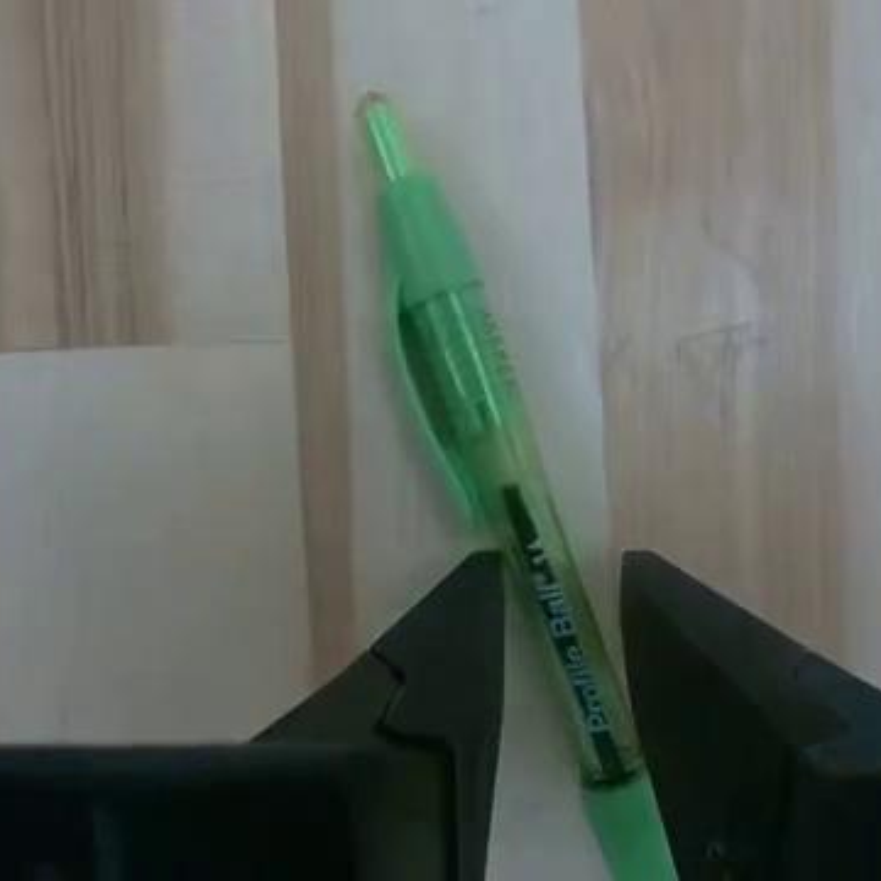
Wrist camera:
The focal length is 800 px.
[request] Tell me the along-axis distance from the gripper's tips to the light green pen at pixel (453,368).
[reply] Close to 0.9 cm.
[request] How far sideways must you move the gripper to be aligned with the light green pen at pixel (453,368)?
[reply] About 1.5 cm left.
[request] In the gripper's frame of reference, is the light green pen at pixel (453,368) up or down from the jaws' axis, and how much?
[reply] It's 2.8 cm up in the gripper's frame.
